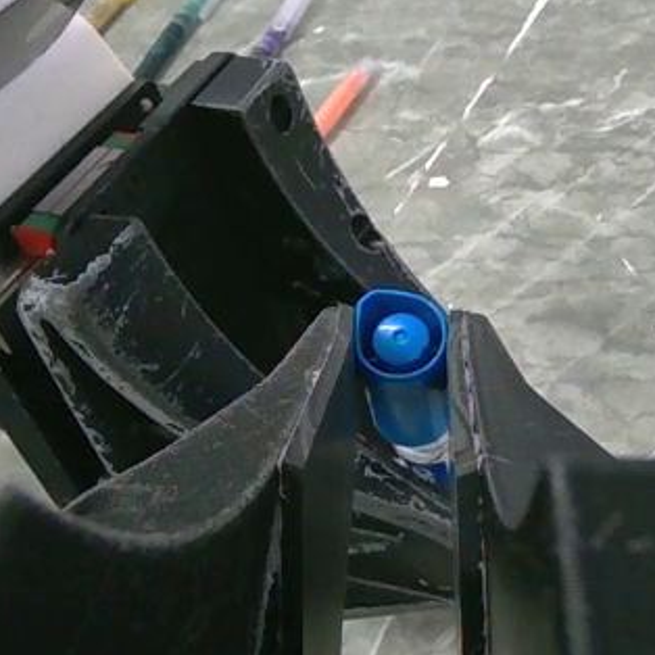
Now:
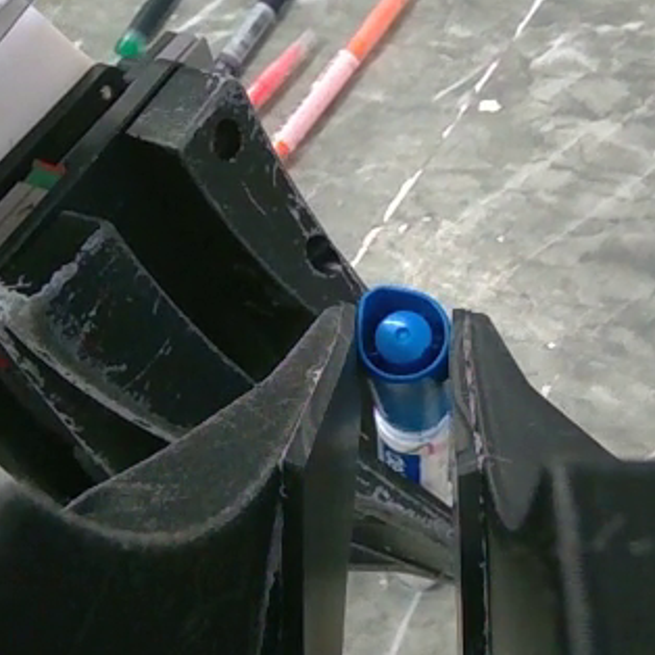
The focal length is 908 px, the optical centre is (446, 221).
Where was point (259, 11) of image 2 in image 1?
hidden
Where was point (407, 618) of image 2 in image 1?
out of view
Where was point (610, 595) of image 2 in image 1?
on the gripper
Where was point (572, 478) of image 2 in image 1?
on the gripper
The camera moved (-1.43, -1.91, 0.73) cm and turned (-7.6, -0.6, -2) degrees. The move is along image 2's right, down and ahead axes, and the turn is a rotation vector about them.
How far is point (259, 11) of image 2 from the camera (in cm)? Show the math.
Same point in image 1: hidden, so can't triangulate
Depth ≈ 39.3 cm
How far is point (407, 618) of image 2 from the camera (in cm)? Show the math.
Same point in image 1: out of view, so can't triangulate
Depth ≈ 25.6 cm
